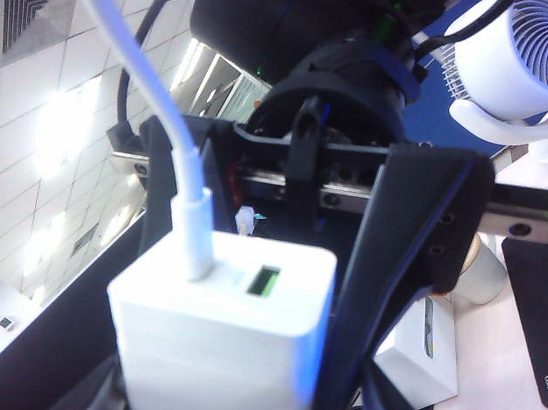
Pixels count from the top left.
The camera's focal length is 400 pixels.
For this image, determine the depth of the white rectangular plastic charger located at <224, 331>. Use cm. around 7.4 centimeters
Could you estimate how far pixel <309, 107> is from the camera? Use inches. around 5.4 inches
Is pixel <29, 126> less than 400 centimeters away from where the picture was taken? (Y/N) Y
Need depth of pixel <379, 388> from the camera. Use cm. around 8.4 centimeters
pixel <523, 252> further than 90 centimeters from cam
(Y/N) N
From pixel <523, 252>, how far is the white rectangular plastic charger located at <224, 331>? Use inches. around 26.6 inches
